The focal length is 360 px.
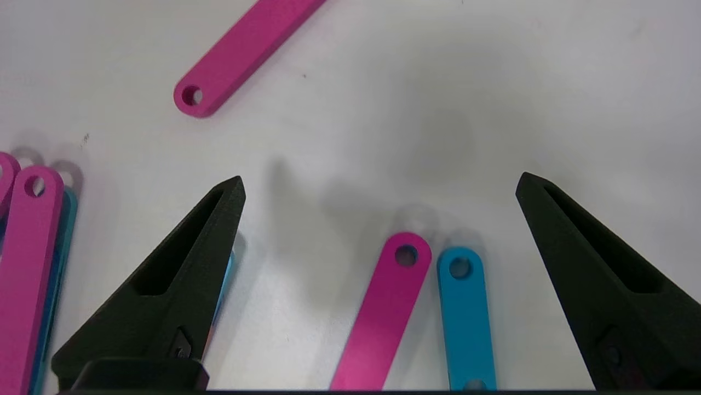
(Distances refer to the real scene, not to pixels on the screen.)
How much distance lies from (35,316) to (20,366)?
22mm

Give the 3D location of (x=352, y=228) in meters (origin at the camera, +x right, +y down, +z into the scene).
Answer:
(0.000, 0.011, 0.154)

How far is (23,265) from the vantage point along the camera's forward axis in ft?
0.49

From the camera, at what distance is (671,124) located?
0.481ft

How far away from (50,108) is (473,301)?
8.16 inches

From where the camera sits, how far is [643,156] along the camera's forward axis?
0.482 feet

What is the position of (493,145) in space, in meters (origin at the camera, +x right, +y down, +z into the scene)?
(0.059, -0.024, 0.151)

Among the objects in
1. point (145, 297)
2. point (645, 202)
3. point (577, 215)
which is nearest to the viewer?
point (145, 297)

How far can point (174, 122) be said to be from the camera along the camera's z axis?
0.16m

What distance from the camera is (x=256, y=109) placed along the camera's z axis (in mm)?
158

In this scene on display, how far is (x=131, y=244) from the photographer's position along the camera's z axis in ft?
0.53

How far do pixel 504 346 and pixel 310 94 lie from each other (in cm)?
13.6

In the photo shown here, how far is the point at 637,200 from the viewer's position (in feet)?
0.48

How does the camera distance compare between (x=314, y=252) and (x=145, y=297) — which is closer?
(x=145, y=297)

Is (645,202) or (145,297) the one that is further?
(645,202)

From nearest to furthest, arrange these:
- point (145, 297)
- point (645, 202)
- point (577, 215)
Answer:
point (145, 297) → point (577, 215) → point (645, 202)

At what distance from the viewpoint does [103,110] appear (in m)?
0.16

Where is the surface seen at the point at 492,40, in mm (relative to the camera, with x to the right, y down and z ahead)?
(59, -69, 152)

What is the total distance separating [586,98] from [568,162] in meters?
0.03

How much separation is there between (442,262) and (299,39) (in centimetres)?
11.4

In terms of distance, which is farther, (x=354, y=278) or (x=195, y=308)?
(x=354, y=278)

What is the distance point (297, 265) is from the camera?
155 millimetres

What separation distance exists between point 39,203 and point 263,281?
100 mm
